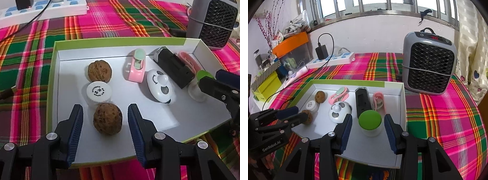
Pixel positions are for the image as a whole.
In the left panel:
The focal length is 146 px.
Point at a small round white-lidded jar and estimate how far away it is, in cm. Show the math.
Pixel: (99, 92)
Opposite edges: (86, 94), (111, 89)
Size in the image = sqrt((111 - 86)**2 + (94 - 89)**2) = 25 px
Real size ~ 2.7 cm
Depth = focal length * real size / size in the image = 146 * 2.7 / 25 = 15.8 cm
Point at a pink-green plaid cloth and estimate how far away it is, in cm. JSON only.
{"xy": [15, 57], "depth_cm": 20.8}
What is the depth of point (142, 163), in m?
0.067
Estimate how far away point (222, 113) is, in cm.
15.3
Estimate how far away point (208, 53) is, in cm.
19.8
